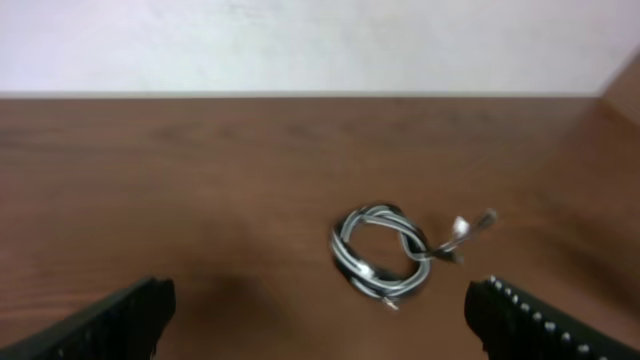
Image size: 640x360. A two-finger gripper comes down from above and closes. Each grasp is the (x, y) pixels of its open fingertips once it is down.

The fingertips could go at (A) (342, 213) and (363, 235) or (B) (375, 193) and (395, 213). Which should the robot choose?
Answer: A

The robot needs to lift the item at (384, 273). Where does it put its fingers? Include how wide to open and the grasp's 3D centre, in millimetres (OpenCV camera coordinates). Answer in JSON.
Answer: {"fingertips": [[389, 245], [420, 226]], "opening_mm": 60, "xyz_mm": [108, 71, 421]}

